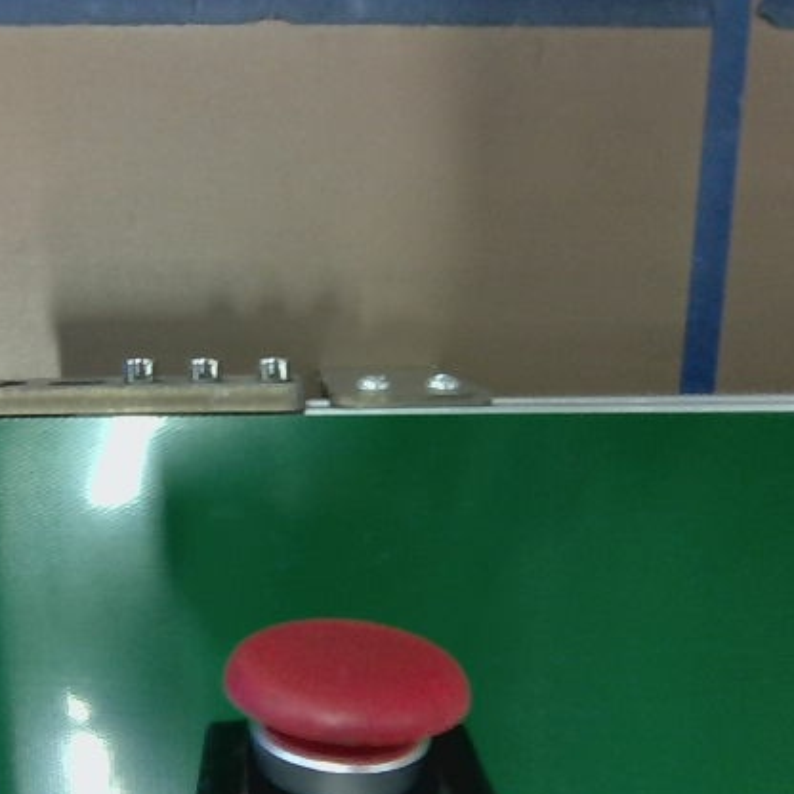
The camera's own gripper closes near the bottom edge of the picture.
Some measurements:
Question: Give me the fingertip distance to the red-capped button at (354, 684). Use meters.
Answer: 0.027m

